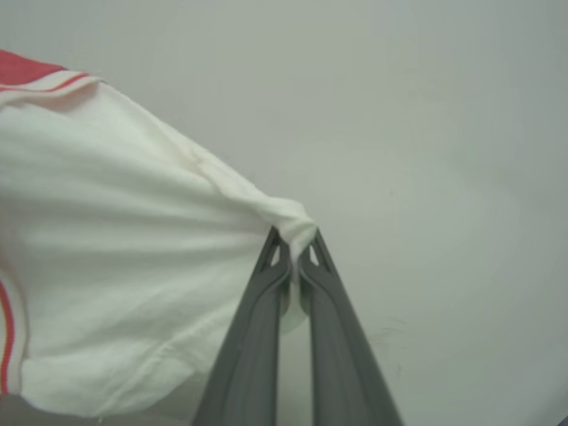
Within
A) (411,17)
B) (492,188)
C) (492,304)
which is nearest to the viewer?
(411,17)

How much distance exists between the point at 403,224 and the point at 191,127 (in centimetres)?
34.9

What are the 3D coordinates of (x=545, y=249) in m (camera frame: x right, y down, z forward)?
(0.443, 0.062, 0.473)

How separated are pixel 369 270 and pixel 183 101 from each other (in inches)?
15.14

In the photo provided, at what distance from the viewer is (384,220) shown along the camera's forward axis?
1.497 feet

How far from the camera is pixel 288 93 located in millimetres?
394

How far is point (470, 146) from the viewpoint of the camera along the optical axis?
0.415 m

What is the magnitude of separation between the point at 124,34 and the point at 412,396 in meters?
0.807

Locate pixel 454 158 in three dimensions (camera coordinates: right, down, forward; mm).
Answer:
(250, -80, 421)

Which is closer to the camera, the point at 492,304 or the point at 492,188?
the point at 492,188

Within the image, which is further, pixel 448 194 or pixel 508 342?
pixel 508 342

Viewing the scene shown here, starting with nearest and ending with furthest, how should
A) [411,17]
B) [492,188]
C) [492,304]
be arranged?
1. [411,17]
2. [492,188]
3. [492,304]

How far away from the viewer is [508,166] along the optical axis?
0.424 m

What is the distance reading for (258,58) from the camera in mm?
381

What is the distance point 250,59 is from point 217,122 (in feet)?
0.308

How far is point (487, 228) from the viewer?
1.508 feet

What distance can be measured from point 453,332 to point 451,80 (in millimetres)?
437

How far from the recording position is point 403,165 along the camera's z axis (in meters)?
0.426

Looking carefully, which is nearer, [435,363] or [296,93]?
[296,93]

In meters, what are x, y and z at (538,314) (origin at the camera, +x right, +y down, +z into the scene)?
(0.474, 0.189, 0.520)

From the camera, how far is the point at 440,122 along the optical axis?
404 mm

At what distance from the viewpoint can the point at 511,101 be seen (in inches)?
15.30

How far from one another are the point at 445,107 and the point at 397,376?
50.3 cm
